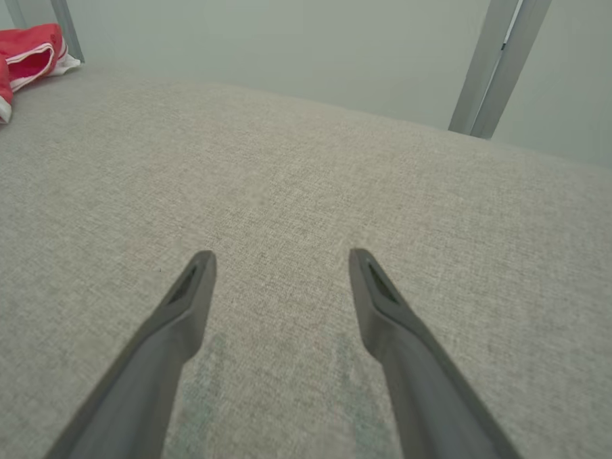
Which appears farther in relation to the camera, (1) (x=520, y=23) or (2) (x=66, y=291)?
(1) (x=520, y=23)

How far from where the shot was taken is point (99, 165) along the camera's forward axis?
0.213 meters

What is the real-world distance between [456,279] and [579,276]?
0.061 m

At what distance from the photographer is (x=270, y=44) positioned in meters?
0.650

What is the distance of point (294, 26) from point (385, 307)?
661mm

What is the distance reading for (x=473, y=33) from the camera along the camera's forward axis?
0.520 meters

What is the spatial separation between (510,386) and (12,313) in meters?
0.197

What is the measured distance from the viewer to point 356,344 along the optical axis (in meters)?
0.129

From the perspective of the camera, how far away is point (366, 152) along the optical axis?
0.818 feet

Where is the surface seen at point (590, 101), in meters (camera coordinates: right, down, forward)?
(0.411, -0.187, 0.517)

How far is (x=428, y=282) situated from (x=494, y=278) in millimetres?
32

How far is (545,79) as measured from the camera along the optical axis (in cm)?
52.6

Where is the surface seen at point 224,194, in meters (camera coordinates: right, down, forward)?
(-0.048, -0.021, 0.194)

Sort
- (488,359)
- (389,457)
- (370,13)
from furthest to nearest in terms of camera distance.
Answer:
(370,13)
(488,359)
(389,457)

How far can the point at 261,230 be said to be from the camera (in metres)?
0.172

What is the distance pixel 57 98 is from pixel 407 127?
1.130 ft

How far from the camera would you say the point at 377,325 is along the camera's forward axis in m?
0.083

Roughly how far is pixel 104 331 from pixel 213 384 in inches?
2.01

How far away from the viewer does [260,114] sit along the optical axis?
299 mm

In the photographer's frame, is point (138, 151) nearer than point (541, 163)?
Yes

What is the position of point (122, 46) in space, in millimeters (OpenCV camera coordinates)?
(-473, -473, 809)

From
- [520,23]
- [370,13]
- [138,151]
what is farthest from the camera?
[370,13]

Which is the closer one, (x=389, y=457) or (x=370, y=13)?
(x=389, y=457)
